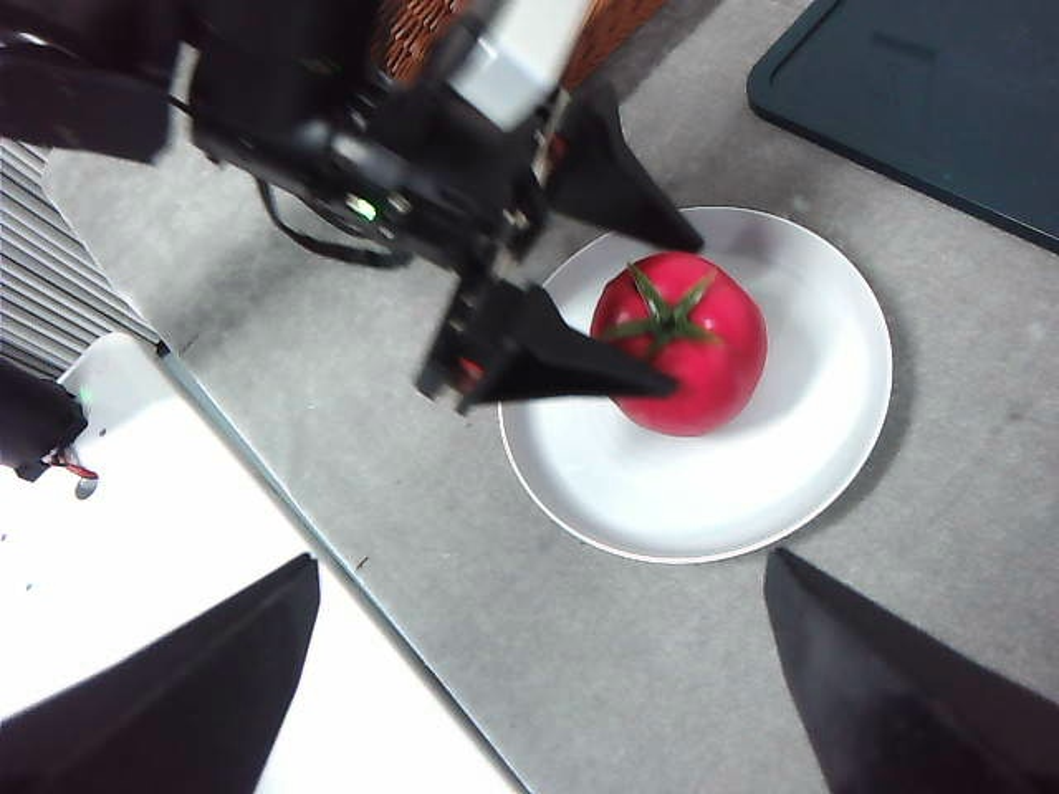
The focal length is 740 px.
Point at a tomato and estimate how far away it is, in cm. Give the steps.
Pixel: (679, 343)
Edge pixels: (652, 256), (714, 428)
Apparent span = sqrt((714 - 652)**2 + (428 - 256)**2) = 183 px
True span ~ 7.8 cm
Distance = focal length * true span / apparent span = 740 * 7.8 / 183 = 31.5 cm
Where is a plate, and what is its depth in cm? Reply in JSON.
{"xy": [795, 465], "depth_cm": 33.4}
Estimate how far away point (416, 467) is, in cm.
40.8
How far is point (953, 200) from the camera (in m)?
0.357
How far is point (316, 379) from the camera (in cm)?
45.9
